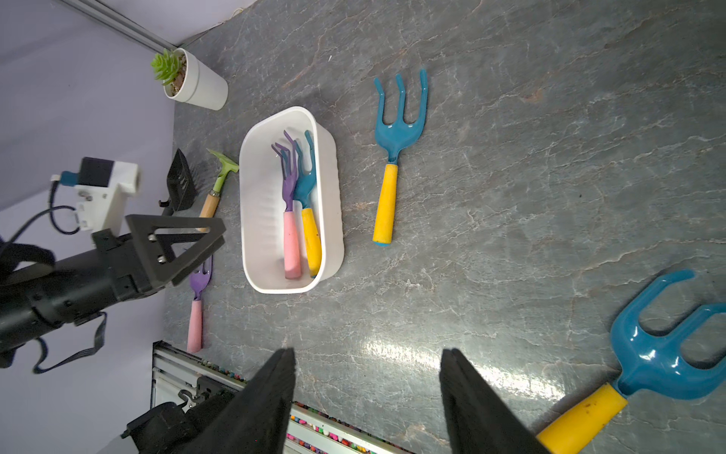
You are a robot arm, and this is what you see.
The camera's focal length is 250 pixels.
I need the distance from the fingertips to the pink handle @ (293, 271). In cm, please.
About 32.3 centimetres.
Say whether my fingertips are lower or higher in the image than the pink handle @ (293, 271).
Lower.
